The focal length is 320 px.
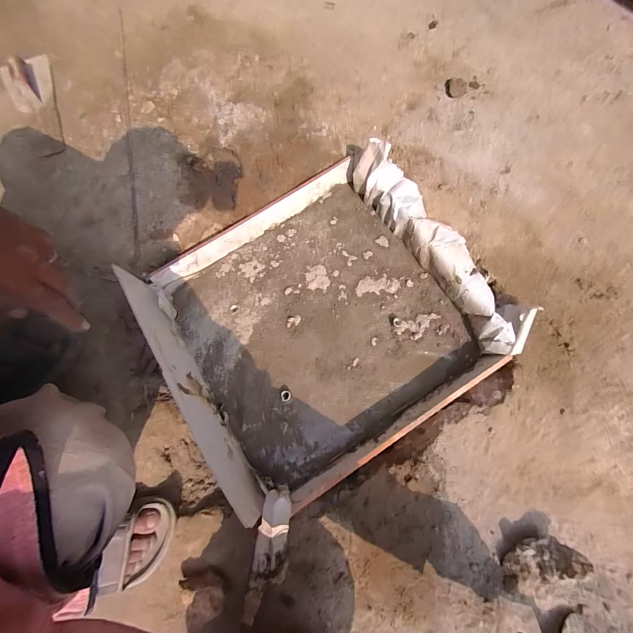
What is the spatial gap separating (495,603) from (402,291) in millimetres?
531

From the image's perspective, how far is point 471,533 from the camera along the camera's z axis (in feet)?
1.65

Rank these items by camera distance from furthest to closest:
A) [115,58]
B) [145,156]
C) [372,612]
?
[115,58] → [145,156] → [372,612]

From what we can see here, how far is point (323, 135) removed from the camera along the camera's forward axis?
0.72 metres

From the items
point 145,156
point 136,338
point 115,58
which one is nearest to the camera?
point 136,338

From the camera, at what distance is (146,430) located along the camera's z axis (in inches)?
21.06

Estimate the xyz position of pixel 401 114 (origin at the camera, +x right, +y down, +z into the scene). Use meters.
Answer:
(0.203, -0.481, 0.755)

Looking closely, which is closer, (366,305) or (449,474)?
(449,474)

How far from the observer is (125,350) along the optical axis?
0.59 metres

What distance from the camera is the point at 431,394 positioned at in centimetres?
59.6

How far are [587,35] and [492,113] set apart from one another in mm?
394

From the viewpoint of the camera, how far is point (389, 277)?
678mm

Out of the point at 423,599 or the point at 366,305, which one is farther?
the point at 366,305

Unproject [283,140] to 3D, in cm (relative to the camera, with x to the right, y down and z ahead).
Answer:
(-7.5, -40.2, 72.5)

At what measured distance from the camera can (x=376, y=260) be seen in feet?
2.26

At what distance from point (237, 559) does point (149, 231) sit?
2.035 feet

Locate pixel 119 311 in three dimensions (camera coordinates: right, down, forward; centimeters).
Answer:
(-37.9, -1.0, 61.2)

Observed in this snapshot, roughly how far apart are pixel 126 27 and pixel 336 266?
83.5cm

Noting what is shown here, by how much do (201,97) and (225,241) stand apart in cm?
37.4

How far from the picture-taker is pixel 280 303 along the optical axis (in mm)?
652

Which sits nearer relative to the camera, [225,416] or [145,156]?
[225,416]

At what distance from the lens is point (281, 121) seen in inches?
29.26

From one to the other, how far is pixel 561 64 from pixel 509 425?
2.994 feet
